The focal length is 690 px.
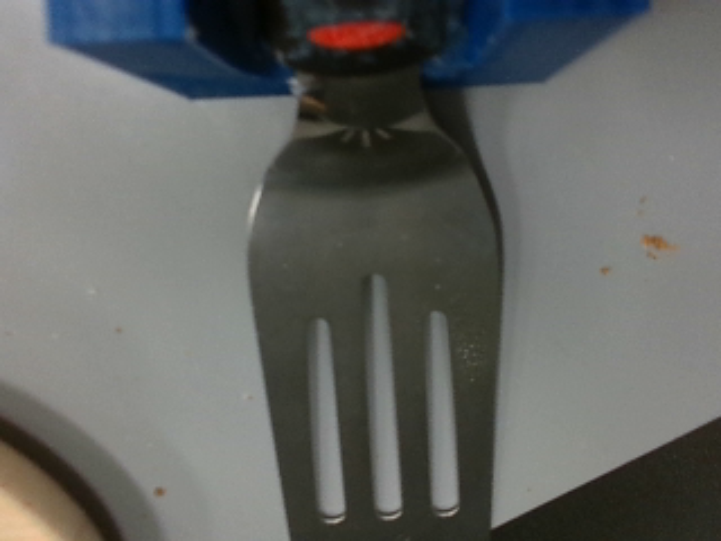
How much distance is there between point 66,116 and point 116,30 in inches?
2.33

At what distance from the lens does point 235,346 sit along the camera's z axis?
4.96 inches

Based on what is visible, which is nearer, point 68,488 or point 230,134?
point 230,134

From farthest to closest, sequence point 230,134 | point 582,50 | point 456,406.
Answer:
point 456,406
point 230,134
point 582,50

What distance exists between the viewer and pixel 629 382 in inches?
5.16

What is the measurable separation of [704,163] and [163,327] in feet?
0.32

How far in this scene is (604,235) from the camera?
0.12m

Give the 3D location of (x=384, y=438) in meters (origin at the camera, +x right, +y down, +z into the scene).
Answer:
(0.003, 0.033, 0.134)

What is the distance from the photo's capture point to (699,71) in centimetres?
10.7

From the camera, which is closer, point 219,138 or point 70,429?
point 219,138

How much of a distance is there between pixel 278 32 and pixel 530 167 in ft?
0.18

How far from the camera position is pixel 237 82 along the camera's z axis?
83 mm

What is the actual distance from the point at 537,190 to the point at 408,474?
0.06 metres

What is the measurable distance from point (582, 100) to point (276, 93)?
0.157 feet

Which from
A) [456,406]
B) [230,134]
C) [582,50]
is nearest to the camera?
[582,50]

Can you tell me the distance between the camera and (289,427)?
0.432 ft

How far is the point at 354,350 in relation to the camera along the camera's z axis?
123 millimetres

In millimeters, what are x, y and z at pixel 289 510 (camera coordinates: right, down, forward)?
(-17, 50, 141)

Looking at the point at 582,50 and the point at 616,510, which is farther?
the point at 616,510

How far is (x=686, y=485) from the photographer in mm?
142

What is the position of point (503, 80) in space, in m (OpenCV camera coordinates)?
(0.017, -0.025, 0.091)

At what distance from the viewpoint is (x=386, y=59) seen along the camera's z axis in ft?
0.24

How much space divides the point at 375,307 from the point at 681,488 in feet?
0.25
